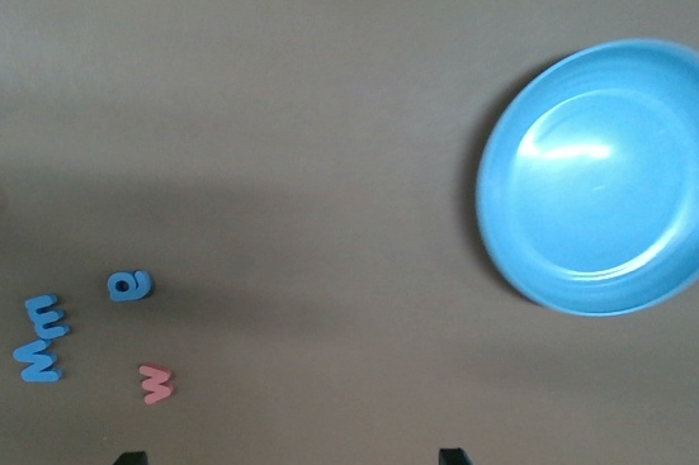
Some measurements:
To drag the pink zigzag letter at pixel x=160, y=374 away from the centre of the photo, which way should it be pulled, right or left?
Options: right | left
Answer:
left
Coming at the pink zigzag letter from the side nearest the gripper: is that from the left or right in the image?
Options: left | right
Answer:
right
